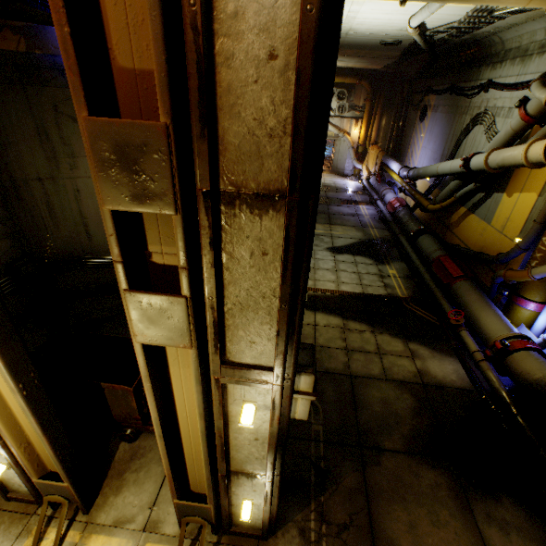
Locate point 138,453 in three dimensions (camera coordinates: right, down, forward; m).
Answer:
(-2.11, 2.85, 4.73)

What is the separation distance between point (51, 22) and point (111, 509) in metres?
7.29

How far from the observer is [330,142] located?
135ft

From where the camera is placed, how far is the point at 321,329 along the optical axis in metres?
7.46

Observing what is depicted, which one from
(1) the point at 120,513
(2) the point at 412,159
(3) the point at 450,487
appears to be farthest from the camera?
(2) the point at 412,159

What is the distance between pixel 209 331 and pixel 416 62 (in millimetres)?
19948

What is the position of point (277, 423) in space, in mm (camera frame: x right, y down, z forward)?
(39, 1316, 2600)

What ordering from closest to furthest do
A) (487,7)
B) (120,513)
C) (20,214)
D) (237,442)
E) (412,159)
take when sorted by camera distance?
(237,442), (120,513), (20,214), (487,7), (412,159)

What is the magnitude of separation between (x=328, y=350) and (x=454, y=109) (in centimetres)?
1187

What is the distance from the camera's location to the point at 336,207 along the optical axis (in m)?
16.2

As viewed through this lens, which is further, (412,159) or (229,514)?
(412,159)

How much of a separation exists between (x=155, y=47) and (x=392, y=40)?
13.3 meters

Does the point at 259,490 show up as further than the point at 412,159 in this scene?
No

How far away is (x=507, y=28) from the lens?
27.6ft

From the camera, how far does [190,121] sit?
5.02 feet

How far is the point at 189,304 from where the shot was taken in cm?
202

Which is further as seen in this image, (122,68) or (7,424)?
(7,424)

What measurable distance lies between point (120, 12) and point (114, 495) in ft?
17.8

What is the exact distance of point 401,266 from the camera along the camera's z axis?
10661 millimetres

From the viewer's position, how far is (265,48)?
1330 millimetres

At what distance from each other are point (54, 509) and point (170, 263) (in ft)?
14.5

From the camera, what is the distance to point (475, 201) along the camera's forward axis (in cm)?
1002

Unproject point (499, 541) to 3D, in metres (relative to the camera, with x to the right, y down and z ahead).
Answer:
(3.05, 3.62, 3.94)
